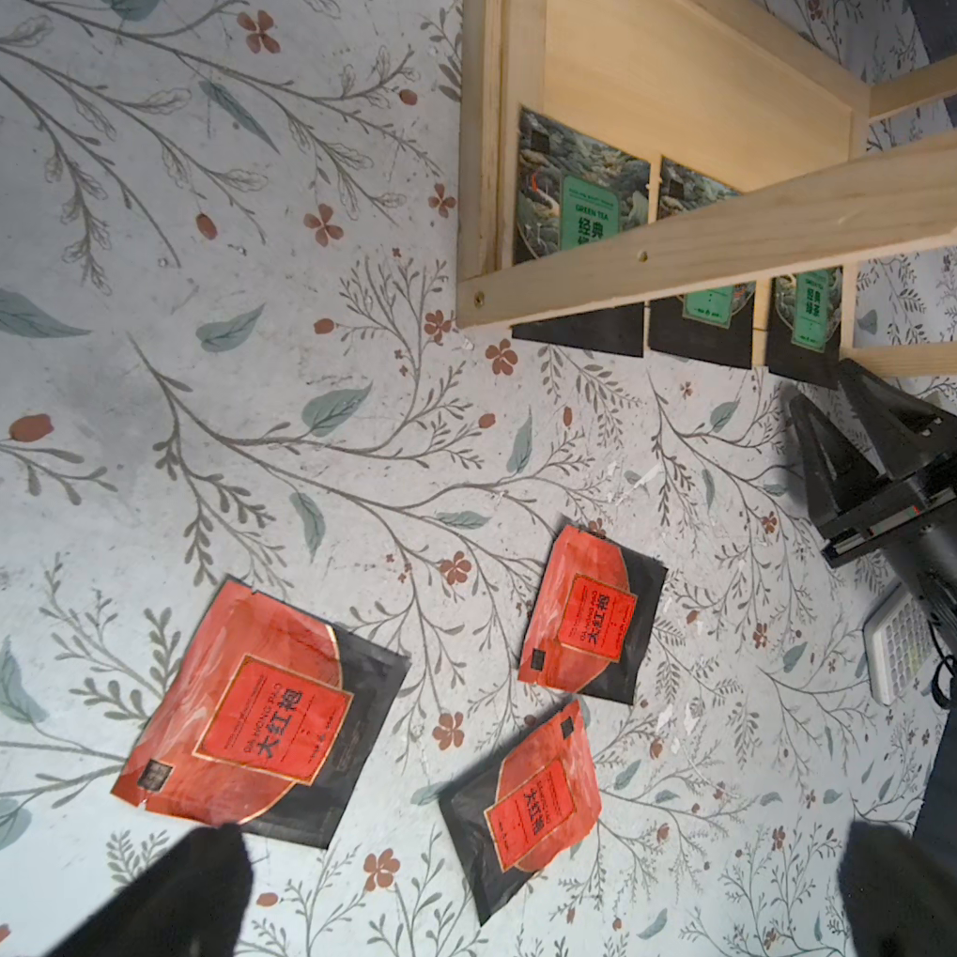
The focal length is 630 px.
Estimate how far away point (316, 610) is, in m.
0.26
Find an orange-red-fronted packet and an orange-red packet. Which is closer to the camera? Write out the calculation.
Orange-red-fronted packet: pixel (266, 724), depth ≈ 24.6 cm
Orange-red packet: pixel (604, 583), depth ≈ 34.8 cm
Depths: 24.6 < 34.8
Closer: orange-red-fronted packet
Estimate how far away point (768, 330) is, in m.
0.38
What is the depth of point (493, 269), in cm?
27.0
